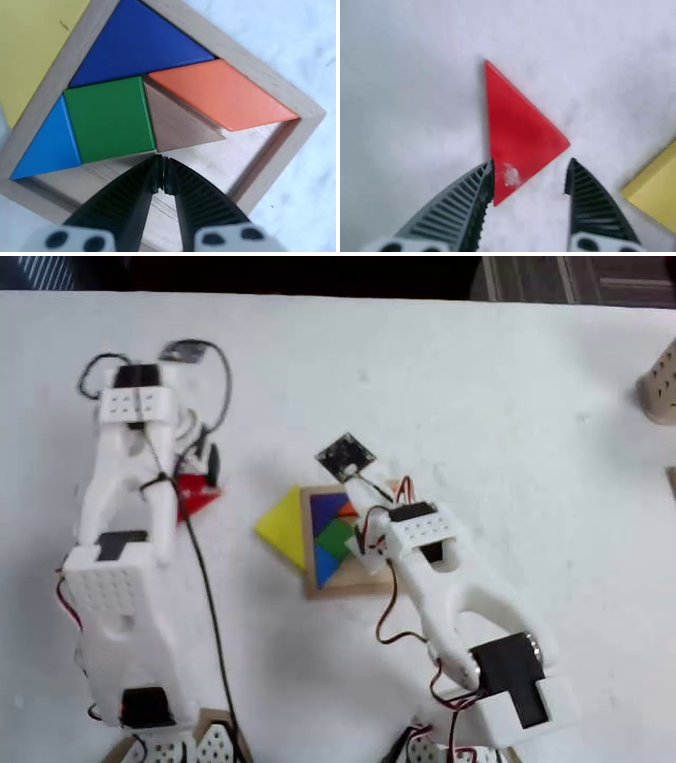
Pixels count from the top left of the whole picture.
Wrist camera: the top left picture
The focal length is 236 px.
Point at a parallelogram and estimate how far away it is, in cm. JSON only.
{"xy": [220, 95], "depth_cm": 11.3}
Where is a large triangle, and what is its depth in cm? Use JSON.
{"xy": [136, 47], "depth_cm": 10.7}
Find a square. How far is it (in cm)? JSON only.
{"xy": [107, 118], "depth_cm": 11.1}
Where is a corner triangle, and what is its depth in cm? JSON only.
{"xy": [47, 147], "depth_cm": 11.1}
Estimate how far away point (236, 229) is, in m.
0.07
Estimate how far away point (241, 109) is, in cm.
11.5
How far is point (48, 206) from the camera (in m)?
0.12
